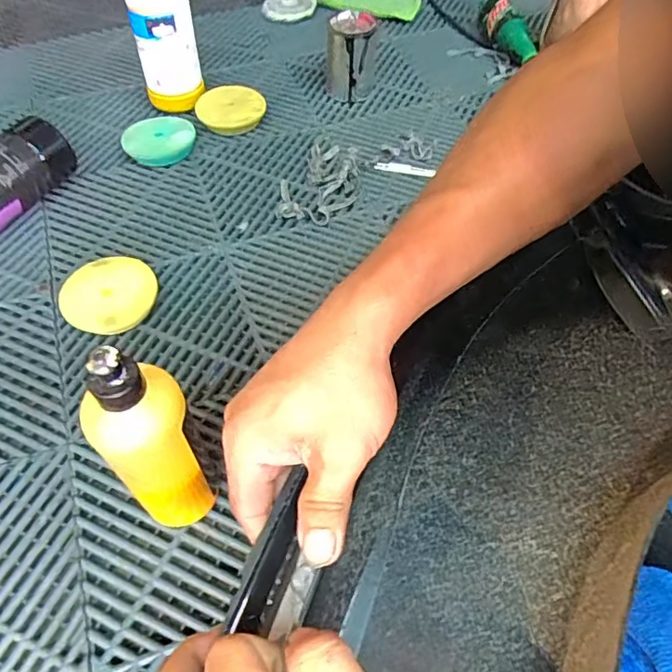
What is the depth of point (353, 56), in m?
0.777
